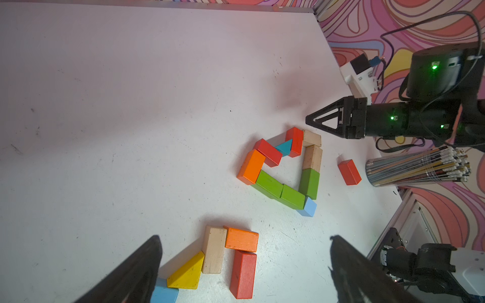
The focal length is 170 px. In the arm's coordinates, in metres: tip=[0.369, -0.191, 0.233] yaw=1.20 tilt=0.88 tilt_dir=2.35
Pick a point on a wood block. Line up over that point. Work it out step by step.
Wood block: at (214, 237)
Going straight down, the gripper lands at: (185, 220)
Gap right in the picture ≈ 0.045 m
Gap up in the picture ≈ -0.023 m
Picture right, in the arm's axes = (cos(yaw), sin(yaw)) = (cos(1.20), sin(1.20)) = (0.362, 0.932)
Picture up, in the arm's axes = (-sin(yaw), cos(yaw)) = (-0.932, 0.362)
Move = gap right × picture right + gap up × picture up = 0.045 × (0.362, 0.932) + (-0.023) × (-0.932, 0.362) = (0.038, 0.034) m
Goal = tip + move = (0.369, -0.191) + (0.038, 0.034) = (0.407, -0.157) m
Length of the move = √(0.038² + 0.034²) = 0.051 m
Lined up before the move (within 0.02 m)? 0.051 ≥ 0.02, so no
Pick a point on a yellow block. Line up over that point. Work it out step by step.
Yellow block: at (184, 279)
Going straight down, the gripper lands at: (185, 220)
Gap right in the picture ≈ 0.002 m
Gap up in the picture ≈ -0.072 m
Picture right, in the arm's axes = (cos(yaw), sin(yaw)) = (cos(1.20), sin(1.20)) = (0.362, 0.932)
Picture up, in the arm's axes = (-sin(yaw), cos(yaw)) = (-0.932, 0.362)
Move = gap right × picture right + gap up × picture up = 0.002 × (0.362, 0.932) + (-0.072) × (-0.932, 0.362) = (0.068, -0.024) m
Goal = tip + move = (0.369, -0.191) + (0.068, -0.024) = (0.437, -0.215) m
Length of the move = √(0.068² + (-0.024)²) = 0.072 m
Lined up before the move (within 0.02 m)? 0.072 ≥ 0.02, so no
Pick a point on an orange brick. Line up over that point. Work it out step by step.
Orange brick: at (241, 240)
Going straight down, the gripper lands at: (185, 220)
Gap right in the picture ≈ 0.091 m
Gap up in the picture ≈ -0.031 m
Picture right, in the arm's axes = (cos(yaw), sin(yaw)) = (cos(1.20), sin(1.20)) = (0.362, 0.932)
Picture up, in the arm's axes = (-sin(yaw), cos(yaw)) = (-0.932, 0.362)
Move = gap right × picture right + gap up × picture up = 0.091 × (0.362, 0.932) + (-0.031) × (-0.932, 0.362) = (0.062, 0.074) m
Goal = tip + move = (0.369, -0.191) + (0.062, 0.074) = (0.431, -0.117) m
Length of the move = √(0.062² + 0.074²) = 0.097 m
Lined up before the move (within 0.02 m)? 0.097 ≥ 0.02, so no
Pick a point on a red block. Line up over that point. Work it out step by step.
Red block: at (241, 286)
Going straight down, the gripper lands at: (185, 220)
Gap right in the picture ≈ 0.093 m
Gap up in the picture ≈ -0.095 m
Picture right, in the arm's axes = (cos(yaw), sin(yaw)) = (cos(1.20), sin(1.20)) = (0.362, 0.932)
Picture up, in the arm's axes = (-sin(yaw), cos(yaw)) = (-0.932, 0.362)
Move = gap right × picture right + gap up × picture up = 0.093 × (0.362, 0.932) + (-0.095) × (-0.932, 0.362) = (0.122, 0.052) m
Goal = tip + move = (0.369, -0.191) + (0.122, 0.052) = (0.491, -0.139) m
Length of the move = √(0.122² + 0.052²) = 0.133 m
Lined up before the move (within 0.02 m)? 0.133 ≥ 0.02, so no
